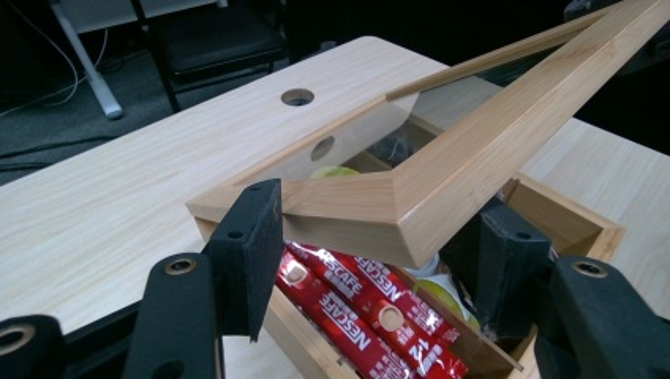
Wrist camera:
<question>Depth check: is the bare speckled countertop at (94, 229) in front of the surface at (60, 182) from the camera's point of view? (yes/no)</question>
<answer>No bare speckled countertop in this image.</answer>
